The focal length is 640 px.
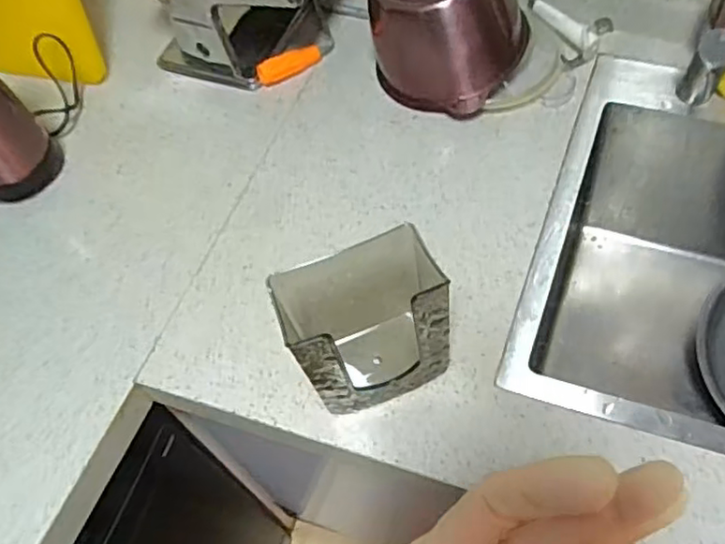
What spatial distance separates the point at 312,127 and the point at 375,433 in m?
0.38

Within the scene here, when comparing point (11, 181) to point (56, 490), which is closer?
point (56, 490)

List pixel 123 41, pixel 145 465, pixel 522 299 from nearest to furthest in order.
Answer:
1. pixel 522 299
2. pixel 145 465
3. pixel 123 41

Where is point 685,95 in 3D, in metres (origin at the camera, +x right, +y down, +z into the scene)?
(0.366, -0.196, 0.729)

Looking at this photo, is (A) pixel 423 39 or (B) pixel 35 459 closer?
(B) pixel 35 459

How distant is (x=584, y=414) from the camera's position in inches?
21.11

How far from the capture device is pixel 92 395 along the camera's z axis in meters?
0.60

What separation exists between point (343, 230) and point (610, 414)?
0.32 metres

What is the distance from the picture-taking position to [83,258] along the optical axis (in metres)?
0.69

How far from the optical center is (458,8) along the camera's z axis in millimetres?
694

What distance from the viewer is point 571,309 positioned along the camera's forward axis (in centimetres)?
84.8

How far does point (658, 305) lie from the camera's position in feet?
2.71

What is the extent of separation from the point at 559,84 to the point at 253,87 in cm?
36.0

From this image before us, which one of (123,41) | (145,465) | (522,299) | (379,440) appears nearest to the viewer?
(379,440)

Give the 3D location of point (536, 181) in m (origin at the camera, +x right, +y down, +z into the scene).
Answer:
(0.186, -0.094, 0.685)

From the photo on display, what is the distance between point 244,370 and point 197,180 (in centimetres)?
24.6

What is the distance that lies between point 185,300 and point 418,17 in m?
0.37

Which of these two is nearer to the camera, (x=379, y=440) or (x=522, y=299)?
(x=379, y=440)

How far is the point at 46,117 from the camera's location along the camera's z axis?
29.68 inches

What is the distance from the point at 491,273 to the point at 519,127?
0.657 feet

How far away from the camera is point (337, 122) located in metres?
0.76

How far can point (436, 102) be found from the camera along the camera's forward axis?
73.4 centimetres

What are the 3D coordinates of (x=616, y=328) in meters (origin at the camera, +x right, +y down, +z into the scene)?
(0.339, 0.076, 0.824)
